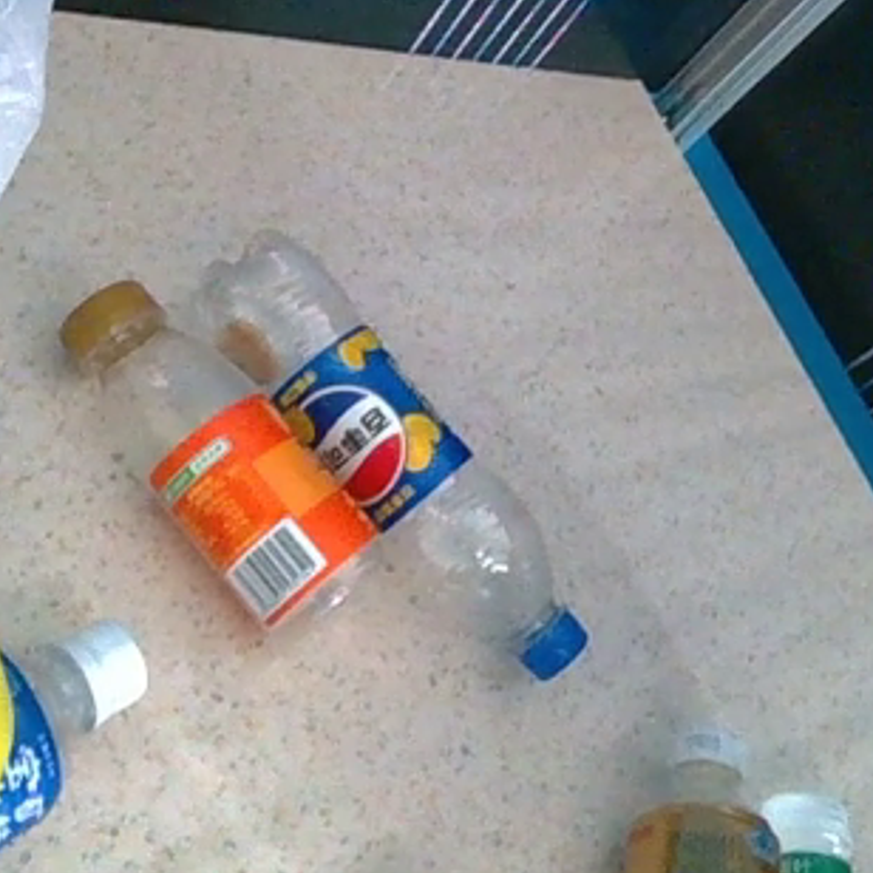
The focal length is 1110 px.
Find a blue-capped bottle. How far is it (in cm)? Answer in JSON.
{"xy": [287, 324], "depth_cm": 47.5}
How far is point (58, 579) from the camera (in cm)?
41.3
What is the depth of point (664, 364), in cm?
70.4
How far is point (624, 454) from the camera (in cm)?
63.4
